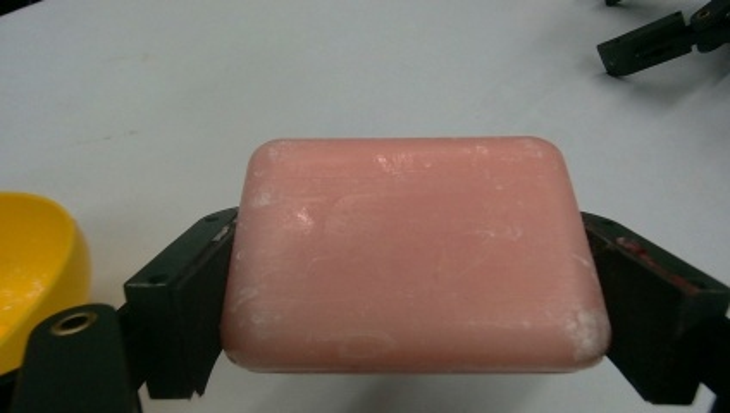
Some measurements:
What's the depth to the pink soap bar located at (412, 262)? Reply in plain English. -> In this image, the depth of the pink soap bar located at (412, 262) is roughly 72 mm.
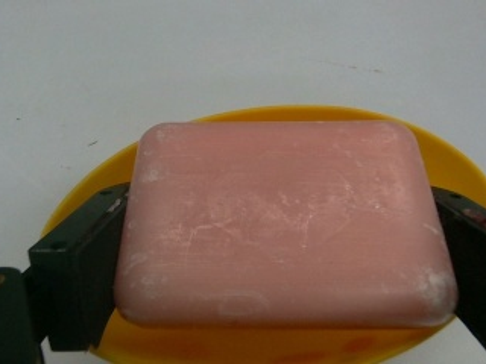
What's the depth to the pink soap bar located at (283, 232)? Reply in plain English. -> In this image, the depth of the pink soap bar located at (283, 232) is roughly 72 mm.
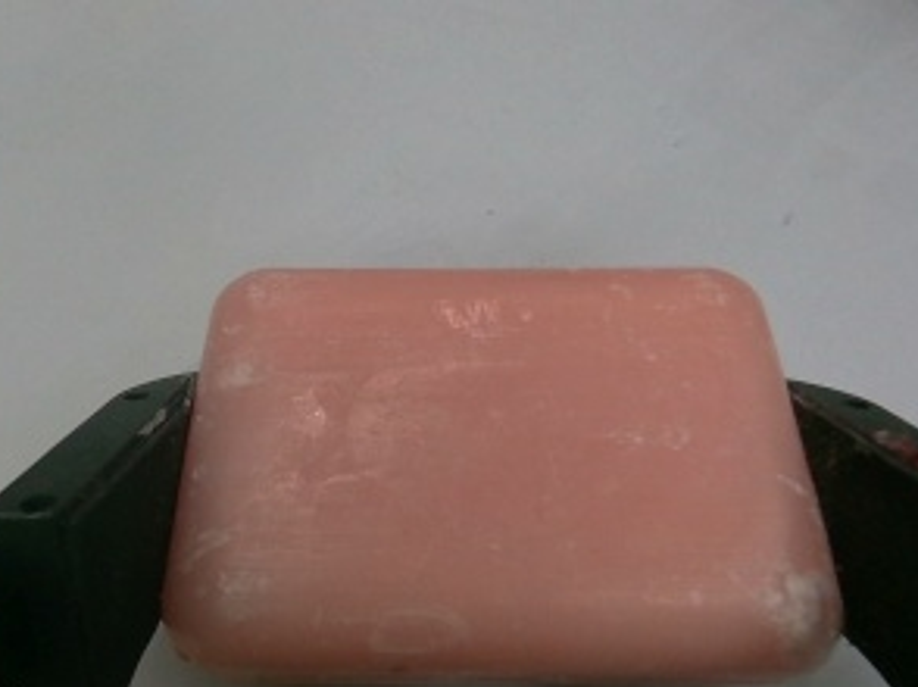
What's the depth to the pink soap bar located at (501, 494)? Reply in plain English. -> In this image, the depth of the pink soap bar located at (501, 494) is roughly 72 mm.
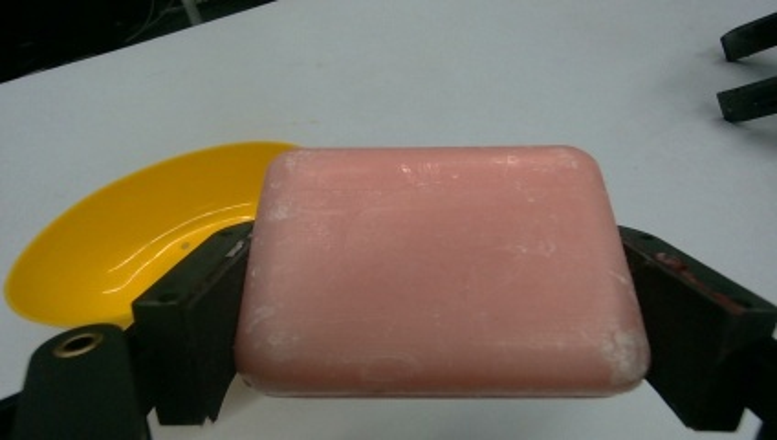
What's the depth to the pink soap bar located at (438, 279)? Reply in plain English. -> In this image, the depth of the pink soap bar located at (438, 279) is roughly 73 mm.
